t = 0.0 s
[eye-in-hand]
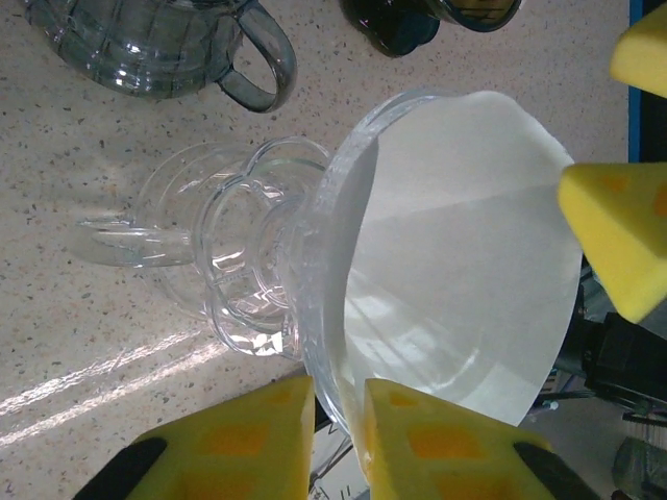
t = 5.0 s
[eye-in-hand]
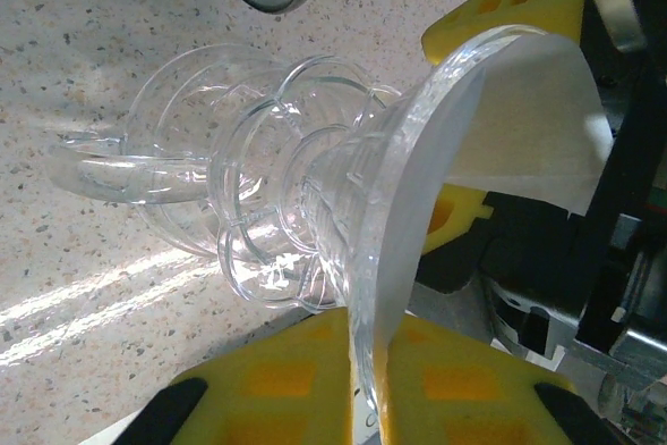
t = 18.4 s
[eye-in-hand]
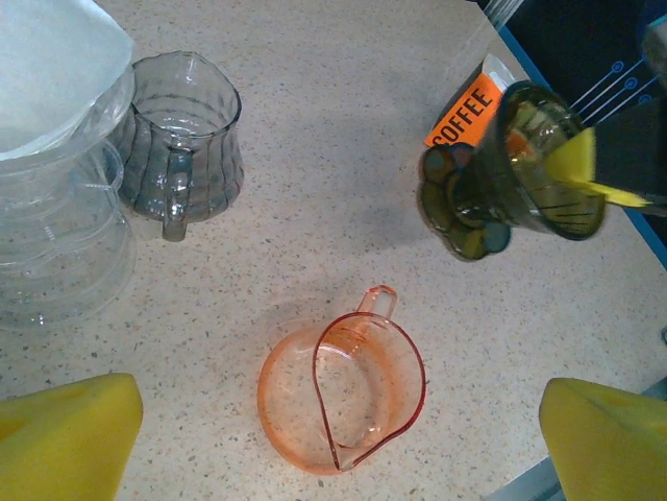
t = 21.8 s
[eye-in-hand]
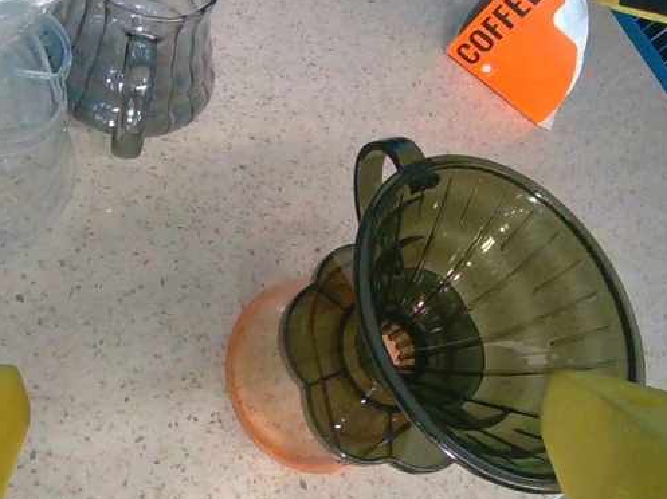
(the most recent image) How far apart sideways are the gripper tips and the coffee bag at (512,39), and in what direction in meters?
0.196 to the right
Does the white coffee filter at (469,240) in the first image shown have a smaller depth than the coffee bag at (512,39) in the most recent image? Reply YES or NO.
YES
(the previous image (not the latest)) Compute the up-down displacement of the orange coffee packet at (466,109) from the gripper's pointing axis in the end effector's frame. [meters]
0.008 up
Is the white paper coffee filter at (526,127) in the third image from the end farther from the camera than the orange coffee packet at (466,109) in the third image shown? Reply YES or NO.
NO
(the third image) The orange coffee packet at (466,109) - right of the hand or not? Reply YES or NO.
YES
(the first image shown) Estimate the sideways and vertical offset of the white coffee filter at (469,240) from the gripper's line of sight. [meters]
0.046 to the right, then 0.010 up
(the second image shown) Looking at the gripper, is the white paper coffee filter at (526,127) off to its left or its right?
right
